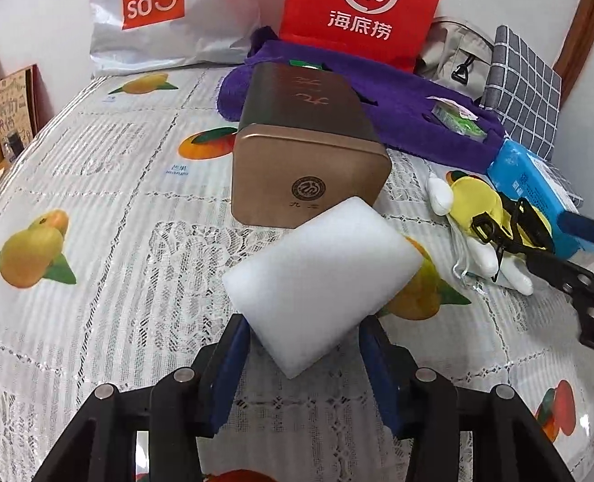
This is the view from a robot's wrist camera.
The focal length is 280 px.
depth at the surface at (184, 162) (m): 0.190
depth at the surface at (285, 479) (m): 0.086
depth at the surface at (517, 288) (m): 0.149
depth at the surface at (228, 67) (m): 0.321
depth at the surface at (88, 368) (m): 0.094
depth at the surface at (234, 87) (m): 0.210
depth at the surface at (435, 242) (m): 0.189
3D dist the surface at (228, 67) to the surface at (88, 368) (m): 0.374
